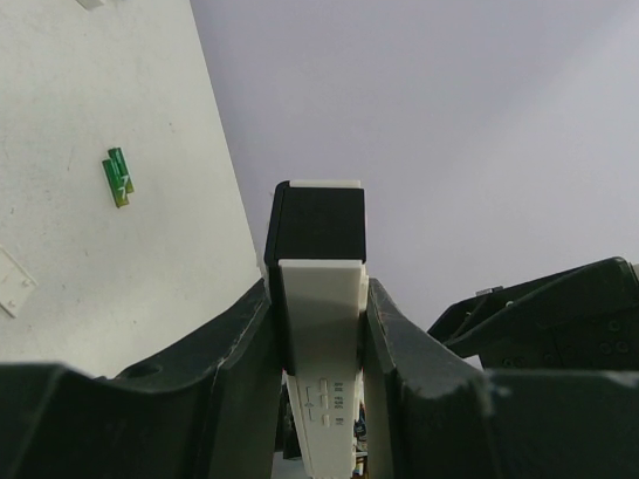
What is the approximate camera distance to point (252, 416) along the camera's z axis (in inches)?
3.60

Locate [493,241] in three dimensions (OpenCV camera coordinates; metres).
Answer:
(0.295, 0.004, 0.769)

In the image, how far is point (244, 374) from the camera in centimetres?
8.4

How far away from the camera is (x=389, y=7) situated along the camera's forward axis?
0.690m

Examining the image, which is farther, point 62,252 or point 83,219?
point 83,219

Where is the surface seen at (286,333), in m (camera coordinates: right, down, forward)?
(-0.009, 0.024, 0.121)

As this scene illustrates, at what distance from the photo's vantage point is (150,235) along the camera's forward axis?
0.470 m

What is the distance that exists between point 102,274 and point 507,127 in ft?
2.029

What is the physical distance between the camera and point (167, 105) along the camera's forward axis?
561 mm

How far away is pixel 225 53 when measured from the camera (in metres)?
0.735

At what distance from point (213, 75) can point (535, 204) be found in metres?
0.568

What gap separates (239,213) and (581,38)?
23.31 inches

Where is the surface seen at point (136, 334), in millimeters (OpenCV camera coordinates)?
(-163, 84, 417)

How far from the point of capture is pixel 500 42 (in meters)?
0.685

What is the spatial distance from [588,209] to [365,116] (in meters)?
0.398

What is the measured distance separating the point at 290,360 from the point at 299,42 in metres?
0.681

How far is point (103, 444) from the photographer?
43mm

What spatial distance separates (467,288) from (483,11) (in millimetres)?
448

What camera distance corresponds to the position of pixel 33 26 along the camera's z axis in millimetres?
358

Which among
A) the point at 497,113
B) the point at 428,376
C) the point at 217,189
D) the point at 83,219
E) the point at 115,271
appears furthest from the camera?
the point at 497,113

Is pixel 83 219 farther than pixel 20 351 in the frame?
Yes

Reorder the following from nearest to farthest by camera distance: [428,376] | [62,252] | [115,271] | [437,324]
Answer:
[428,376] → [437,324] → [62,252] → [115,271]

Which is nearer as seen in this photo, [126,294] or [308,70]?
[126,294]
